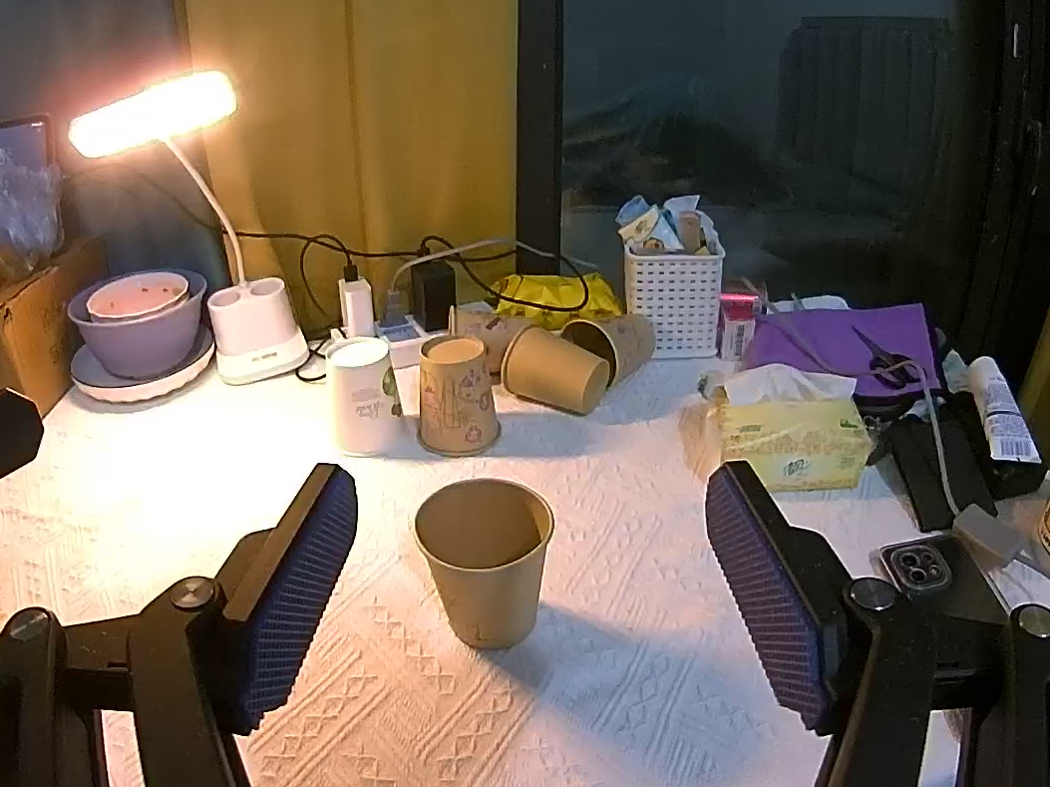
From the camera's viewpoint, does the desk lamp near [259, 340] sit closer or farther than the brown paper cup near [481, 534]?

farther

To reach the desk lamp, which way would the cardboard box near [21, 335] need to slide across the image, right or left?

right

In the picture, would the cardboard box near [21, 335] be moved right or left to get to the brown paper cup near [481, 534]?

right

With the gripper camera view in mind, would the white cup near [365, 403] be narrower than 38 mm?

no

